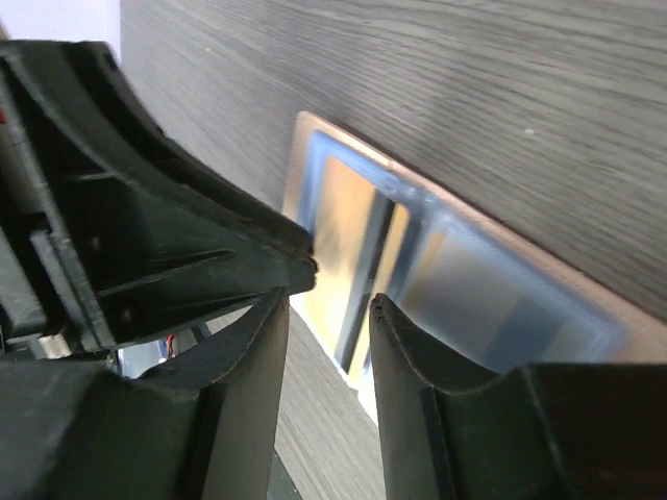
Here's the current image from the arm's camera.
Prompt: What's nearer the camera in this picture, the surface at (647, 278) or the surface at (138, 157)?
Response: The surface at (647, 278) is closer.

Prompt: If I'm looking through this camera, how far away is the surface at (319, 209)? Round it.
Response: It's 19 cm away.

Prompt: Seen from the camera, which is farther off, the surface at (581, 143) or the surface at (298, 316)?
Response: Probably the surface at (298, 316).

